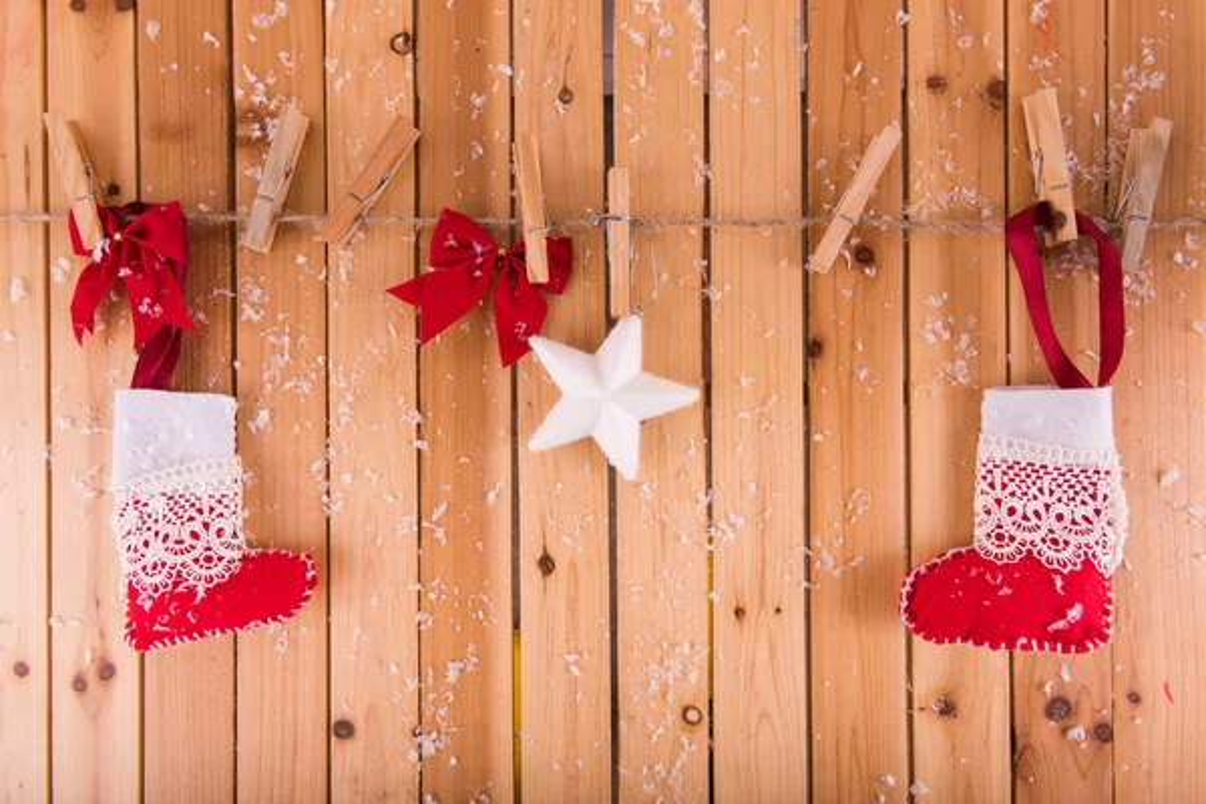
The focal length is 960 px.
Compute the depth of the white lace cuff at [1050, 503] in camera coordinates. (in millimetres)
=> 452 millimetres
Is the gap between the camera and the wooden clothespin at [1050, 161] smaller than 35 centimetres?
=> No
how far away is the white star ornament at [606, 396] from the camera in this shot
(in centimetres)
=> 45.2 centimetres
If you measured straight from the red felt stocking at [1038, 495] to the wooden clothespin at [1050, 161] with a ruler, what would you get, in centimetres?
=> 15.8 centimetres
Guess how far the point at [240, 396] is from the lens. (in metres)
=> 0.492 metres
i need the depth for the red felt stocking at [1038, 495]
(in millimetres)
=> 453 millimetres
